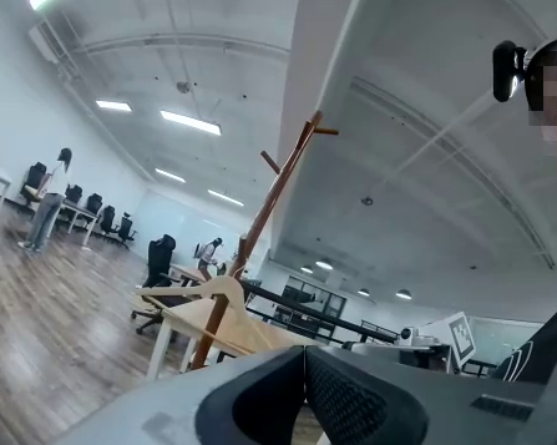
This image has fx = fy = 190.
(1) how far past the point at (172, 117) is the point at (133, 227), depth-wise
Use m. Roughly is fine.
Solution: 2.8 m
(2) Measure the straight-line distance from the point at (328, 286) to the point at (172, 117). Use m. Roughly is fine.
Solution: 5.7 m
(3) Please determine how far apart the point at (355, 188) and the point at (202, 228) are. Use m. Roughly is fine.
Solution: 4.6 m
